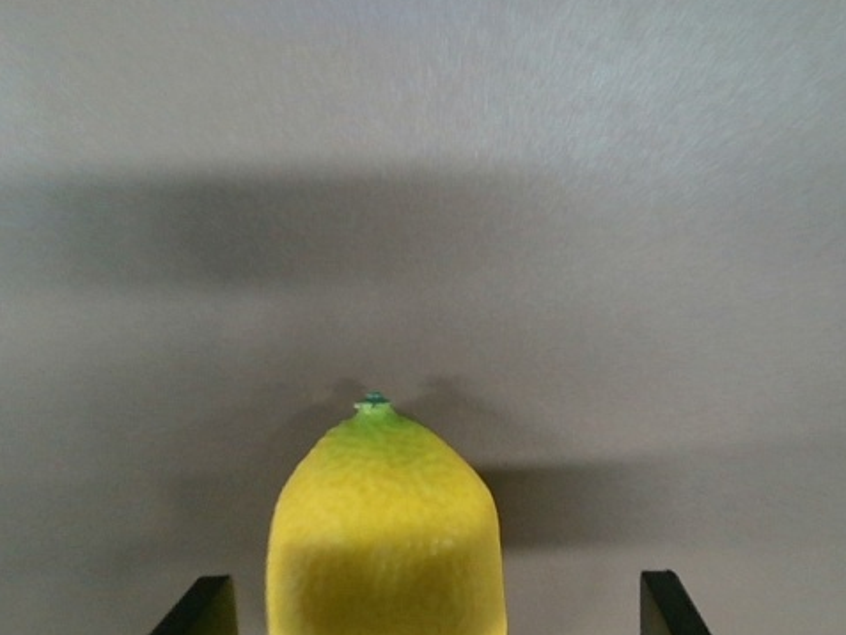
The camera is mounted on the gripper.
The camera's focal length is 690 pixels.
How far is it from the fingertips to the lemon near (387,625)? 0.019 m
